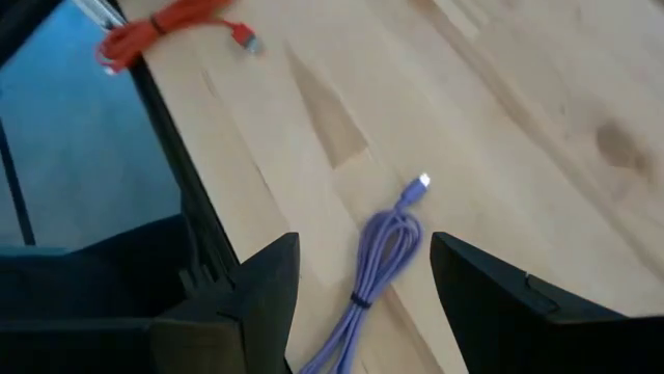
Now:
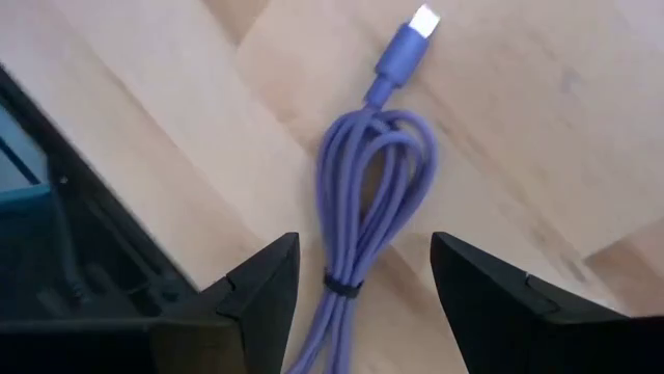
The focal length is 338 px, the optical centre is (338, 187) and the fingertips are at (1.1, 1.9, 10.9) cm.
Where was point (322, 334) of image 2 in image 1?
[341, 332]
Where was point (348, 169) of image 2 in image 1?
[380, 236]
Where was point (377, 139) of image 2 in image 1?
[396, 224]
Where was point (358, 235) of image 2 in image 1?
[376, 272]
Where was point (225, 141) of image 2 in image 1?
[311, 213]
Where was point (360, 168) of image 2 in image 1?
[386, 237]
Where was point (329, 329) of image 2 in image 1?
[345, 331]
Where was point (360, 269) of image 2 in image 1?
[373, 292]
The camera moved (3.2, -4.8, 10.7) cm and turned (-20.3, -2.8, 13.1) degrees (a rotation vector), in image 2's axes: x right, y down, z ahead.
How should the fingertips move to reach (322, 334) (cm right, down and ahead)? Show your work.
In image 1: (341, 332)
Lens distortion: small
Without the rotation = (341, 332) rotated by (20.3, 2.8, -13.1) degrees = (374, 200)
Disparity in y = 200 - 334 = -134 px
Pixels from centre = 200 - 187 = 13 px
Depth = (focal length * move down - pixels from centre * move ahead) / disparity = (338 * (-4.8) - 13 * 10.7) / (-134) = (-1622.4 - 139.1) / (-134) = -1761.5 / (-134) = 13.1 cm
Right of the camera = (x - centre x) * depth / focal length = (322 - 338) * 13.1 / 338 = -0.6 cm
Down from the camera = (y - centre y) * depth / focal length = (334 - 187) * 13.1 / 338 = 5.7 cm
Offset = (right, down, depth) - fingertips = (-0.6, 5.7, 13.1) - (1.1, 1.9, 10.9) = (-1.7, 3.8, 2.2) cm
Between the fingers? no
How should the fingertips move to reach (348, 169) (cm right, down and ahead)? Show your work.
In image 1: (380, 236)
Lens distortion: small
Without the rotation = (380, 236) rotated by (20.3, 2.8, -13.1) degrees = (394, 103)
Disparity in y = 103 - 169 = -66 px
Pixels from centre = 103 - 187 = -84 px
Depth = (focal length * move down - pixels from centre * move ahead) / disparity = (338 * (-4.8) - (-84) * 10.7) / (-66) = (-1622.4 - (-898.8)) / (-66) = -723.6 / (-66) = 11.0 cm
Right of the camera = (x - centre x) * depth / focal length = (348 - 338) * 11.0 / 338 = 0.3 cm
Down from the camera = (y - centre y) * depth / focal length = (169 - 187) * 11.0 / 338 = -0.6 cm
Offset = (right, down, depth) - fingertips = (0.3, -0.6, 11.0) - (1.1, 1.9, 10.9) = (-0.8, -2.5, 0.1) cm
Between the fingers? no
